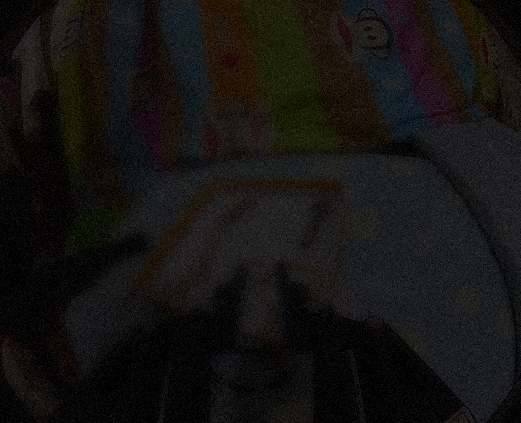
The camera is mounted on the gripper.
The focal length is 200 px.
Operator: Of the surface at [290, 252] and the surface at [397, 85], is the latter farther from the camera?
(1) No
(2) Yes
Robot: (2) Yes
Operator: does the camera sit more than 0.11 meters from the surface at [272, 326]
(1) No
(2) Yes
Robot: (2) Yes
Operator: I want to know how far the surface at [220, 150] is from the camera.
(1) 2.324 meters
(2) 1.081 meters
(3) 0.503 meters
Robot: (3) 0.503 meters
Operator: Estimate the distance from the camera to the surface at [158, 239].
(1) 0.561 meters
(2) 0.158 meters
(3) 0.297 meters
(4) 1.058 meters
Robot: (3) 0.297 meters
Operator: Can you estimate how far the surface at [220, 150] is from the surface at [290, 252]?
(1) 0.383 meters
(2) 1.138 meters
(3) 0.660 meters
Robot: (1) 0.383 meters
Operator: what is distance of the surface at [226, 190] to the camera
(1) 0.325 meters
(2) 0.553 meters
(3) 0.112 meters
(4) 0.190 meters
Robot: (1) 0.325 meters
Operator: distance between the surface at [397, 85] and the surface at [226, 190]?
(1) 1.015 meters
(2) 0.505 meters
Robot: (2) 0.505 meters
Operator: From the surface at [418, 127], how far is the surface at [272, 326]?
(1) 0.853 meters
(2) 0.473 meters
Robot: (2) 0.473 meters
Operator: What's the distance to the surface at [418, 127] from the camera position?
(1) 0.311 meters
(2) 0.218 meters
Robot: (1) 0.311 meters
